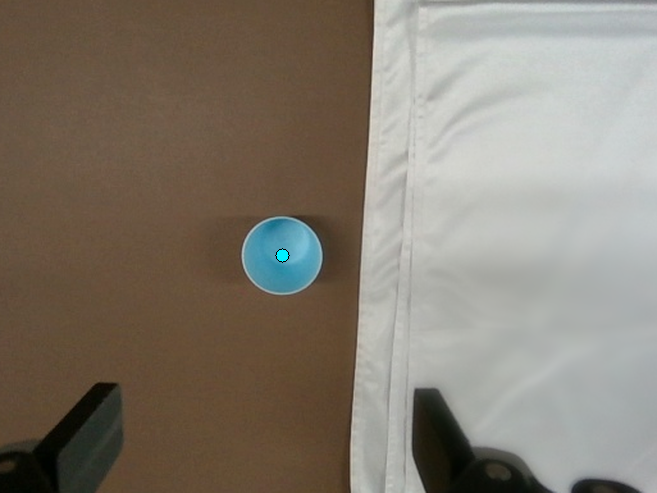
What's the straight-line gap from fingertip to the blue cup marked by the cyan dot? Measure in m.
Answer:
Roughly 0.39 m
